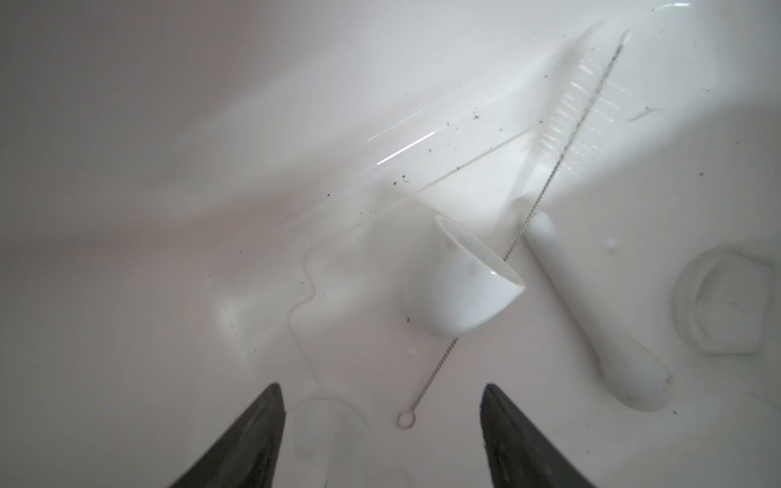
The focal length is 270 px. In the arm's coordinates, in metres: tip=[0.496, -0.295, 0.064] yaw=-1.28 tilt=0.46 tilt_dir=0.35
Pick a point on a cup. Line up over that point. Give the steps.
Cup: at (459, 285)
Where the gripper would land: (380, 349)
Error right in the picture ~ 0.029 m
Error up in the picture ~ 0.037 m
Picture right, in the arm's axes = (cos(yaw), sin(yaw)) = (cos(-1.28), sin(-1.28)) = (0.287, -0.958)
Picture up, in the arm's axes = (-sin(yaw), cos(yaw)) = (0.958, 0.287)
Move = error right * picture right + error up * picture up = 0.029 * (0.287, -0.958) + 0.037 * (0.958, 0.287) = (0.044, -0.017) m
New position = tip + move = (0.496, -0.295) + (0.044, -0.017) = (0.540, -0.312) m
Distance to move = sqrt(0.044**2 + (-0.017)**2) = 0.047 m
Already lined up (within 0.02 m)? 0.047 >= 0.02, so no
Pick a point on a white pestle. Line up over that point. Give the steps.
White pestle: at (638, 378)
Where the gripper would land: (380, 349)
Error right in the picture ~ 0.129 m
Error up in the picture ~ -0.012 m
Picture right, in the arm's axes = (cos(yaw), sin(yaw)) = (cos(-1.28), sin(-1.28)) = (0.287, -0.958)
Picture up, in the arm's axes = (-sin(yaw), cos(yaw)) = (0.958, 0.287)
Move = error right * picture right + error up * picture up = 0.129 * (0.287, -0.958) + (-0.012) * (0.958, 0.287) = (0.026, -0.127) m
New position = tip + move = (0.496, -0.295) + (0.026, -0.127) = (0.522, -0.422) m
Distance to move = sqrt(0.026**2 + (-0.127)**2) = 0.130 m
Already lined up (within 0.02 m)? 0.130 >= 0.02, so no
